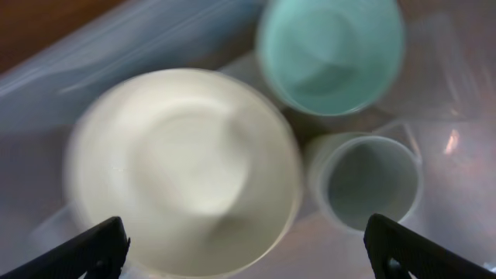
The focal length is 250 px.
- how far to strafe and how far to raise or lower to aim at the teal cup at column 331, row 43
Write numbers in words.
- eighty-four millimetres right; forty-eight millimetres up
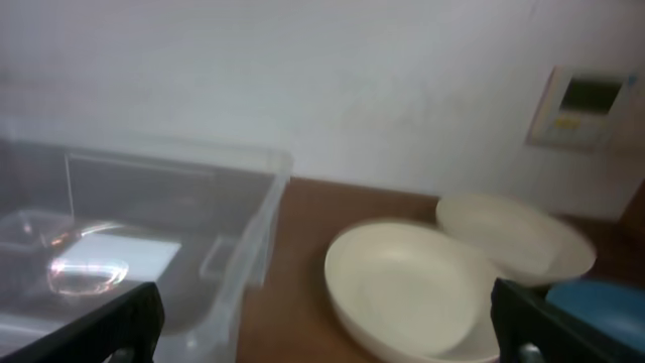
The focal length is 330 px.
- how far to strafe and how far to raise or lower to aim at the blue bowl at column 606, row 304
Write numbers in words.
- three hundred fourteen millimetres right; two hundred one millimetres down
